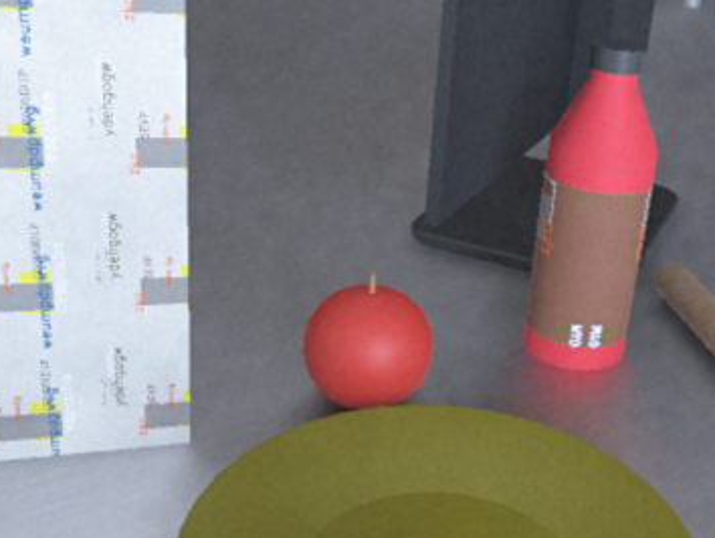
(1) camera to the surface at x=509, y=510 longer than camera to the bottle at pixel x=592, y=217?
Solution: no
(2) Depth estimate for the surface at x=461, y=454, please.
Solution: 50.9 centimetres
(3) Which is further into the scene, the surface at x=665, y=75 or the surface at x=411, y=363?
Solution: the surface at x=665, y=75
